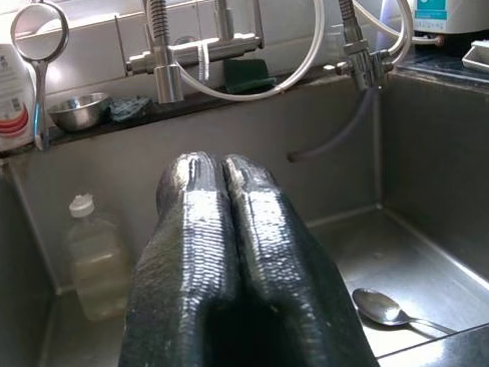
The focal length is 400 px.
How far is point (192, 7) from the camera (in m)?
0.55
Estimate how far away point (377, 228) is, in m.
0.59
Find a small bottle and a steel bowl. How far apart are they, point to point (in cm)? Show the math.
Small bottle: at (100, 263), depth ≈ 50.7 cm
Steel bowl: at (82, 112), depth ≈ 51.7 cm
Offset in the image plane ≈ 19.4 cm
Depth offset = 51.7 − 50.7 = 1.0 cm
Distance = √(offset in the image plane² + depth offset²) = √(19.4² + 1.0²) = 19.4 cm
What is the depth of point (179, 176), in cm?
8.0
